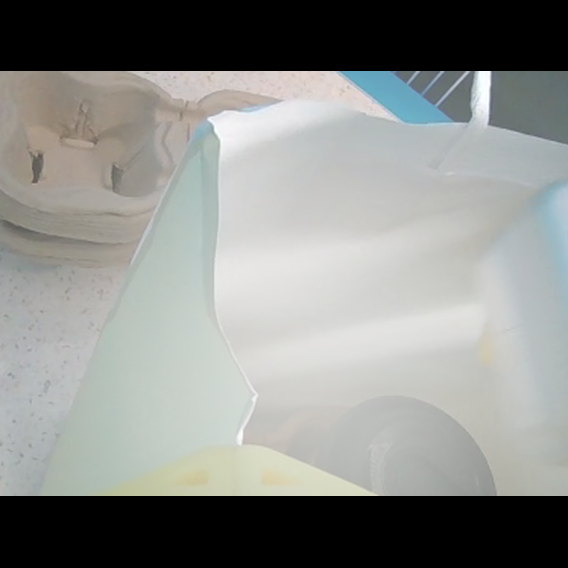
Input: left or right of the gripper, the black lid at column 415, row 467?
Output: Right
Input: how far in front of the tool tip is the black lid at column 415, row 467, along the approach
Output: 0.137 meters
